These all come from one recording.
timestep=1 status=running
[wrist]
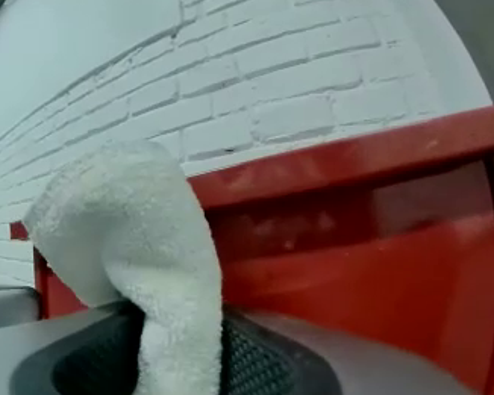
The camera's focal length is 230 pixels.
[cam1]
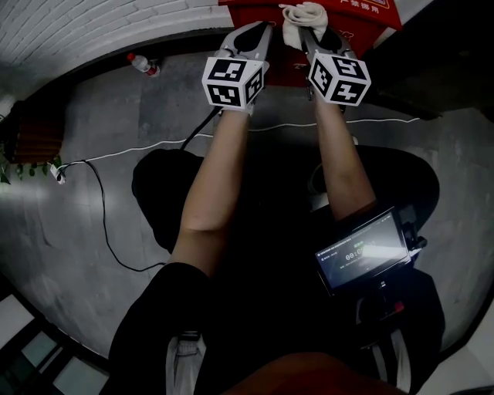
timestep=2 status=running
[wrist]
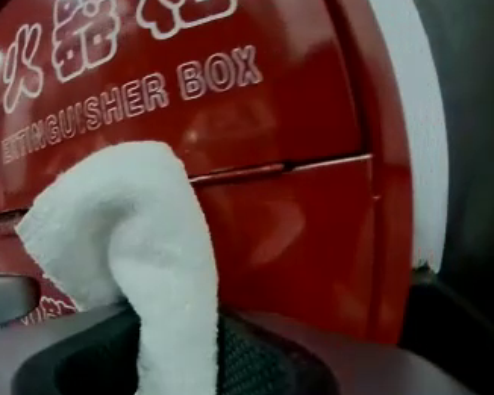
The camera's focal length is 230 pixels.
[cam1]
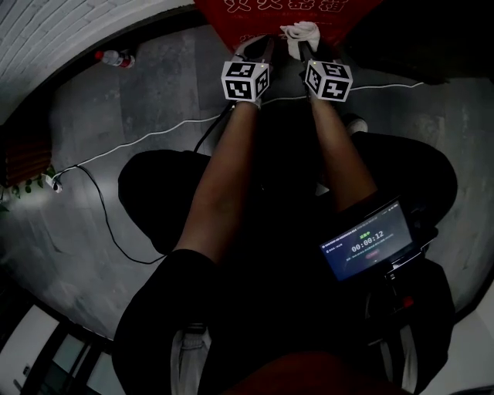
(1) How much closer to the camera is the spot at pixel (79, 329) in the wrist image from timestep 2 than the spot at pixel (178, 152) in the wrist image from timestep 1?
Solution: 35.8 centimeters
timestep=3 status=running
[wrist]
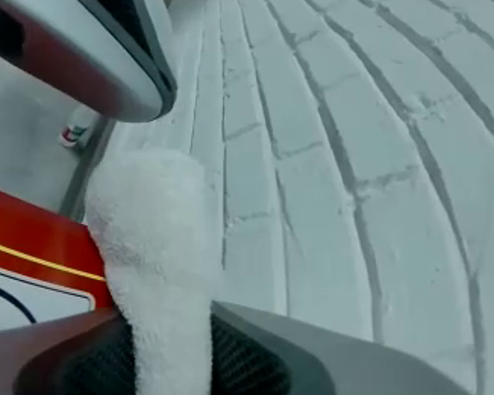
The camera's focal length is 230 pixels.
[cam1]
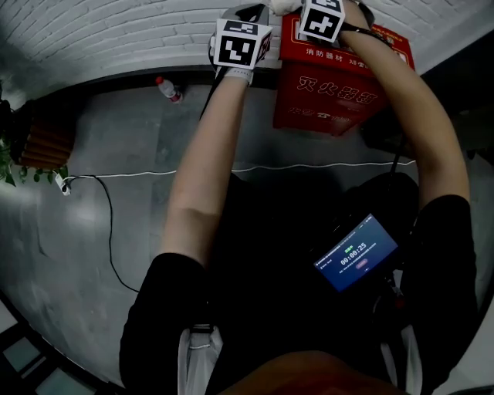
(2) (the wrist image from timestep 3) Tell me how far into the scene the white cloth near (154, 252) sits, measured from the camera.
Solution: 8.0 centimeters
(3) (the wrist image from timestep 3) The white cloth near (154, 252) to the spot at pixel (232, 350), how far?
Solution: 4.6 centimeters
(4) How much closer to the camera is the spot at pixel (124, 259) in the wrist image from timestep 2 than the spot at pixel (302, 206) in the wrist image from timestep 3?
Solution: 12.1 centimeters
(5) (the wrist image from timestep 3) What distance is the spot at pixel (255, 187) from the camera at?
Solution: 23.3 centimeters
